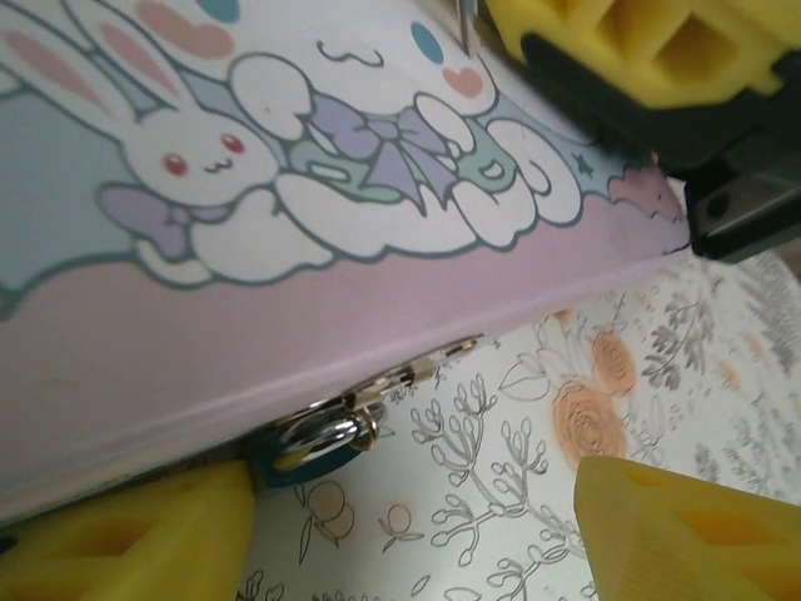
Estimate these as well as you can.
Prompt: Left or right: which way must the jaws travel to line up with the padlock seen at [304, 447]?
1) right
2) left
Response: 2)

